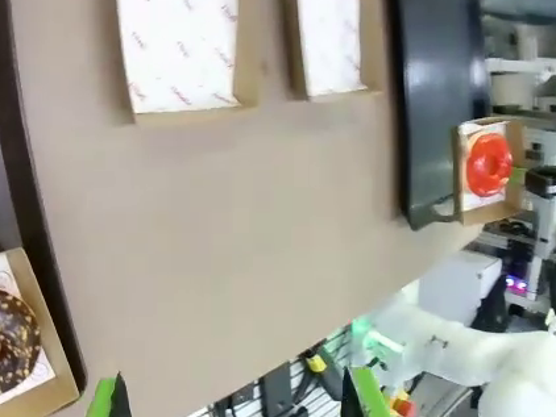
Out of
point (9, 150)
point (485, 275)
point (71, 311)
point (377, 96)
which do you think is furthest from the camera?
point (485, 275)

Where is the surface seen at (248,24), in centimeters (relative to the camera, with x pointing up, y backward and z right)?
(17.9, -44.0, -2.6)

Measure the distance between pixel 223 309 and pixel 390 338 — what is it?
54.5 centimetres

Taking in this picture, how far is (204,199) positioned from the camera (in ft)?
1.479

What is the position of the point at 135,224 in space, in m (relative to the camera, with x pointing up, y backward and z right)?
(-0.013, -0.404, -0.125)

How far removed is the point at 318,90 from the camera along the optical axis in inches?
20.43

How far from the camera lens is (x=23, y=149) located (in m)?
0.306

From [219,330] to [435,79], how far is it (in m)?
0.490

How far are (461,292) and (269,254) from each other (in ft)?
6.321

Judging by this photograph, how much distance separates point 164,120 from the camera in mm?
403

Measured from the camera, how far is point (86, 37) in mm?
344

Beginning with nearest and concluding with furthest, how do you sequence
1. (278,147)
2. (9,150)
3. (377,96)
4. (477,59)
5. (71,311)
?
1. (9,150)
2. (71,311)
3. (278,147)
4. (377,96)
5. (477,59)

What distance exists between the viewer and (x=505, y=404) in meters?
0.715

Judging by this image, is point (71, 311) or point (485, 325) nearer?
point (71, 311)

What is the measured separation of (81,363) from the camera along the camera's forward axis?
35.9cm

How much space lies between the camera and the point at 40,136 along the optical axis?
333 millimetres

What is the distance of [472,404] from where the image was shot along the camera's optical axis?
3.201m

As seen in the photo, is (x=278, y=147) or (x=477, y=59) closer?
(x=278, y=147)

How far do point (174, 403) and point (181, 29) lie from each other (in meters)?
0.376

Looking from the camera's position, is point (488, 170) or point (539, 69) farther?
point (539, 69)

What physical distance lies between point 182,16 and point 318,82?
178 millimetres

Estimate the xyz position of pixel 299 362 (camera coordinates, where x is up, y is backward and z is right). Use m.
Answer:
(-0.278, -0.833, 0.043)

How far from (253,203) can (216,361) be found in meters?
0.177
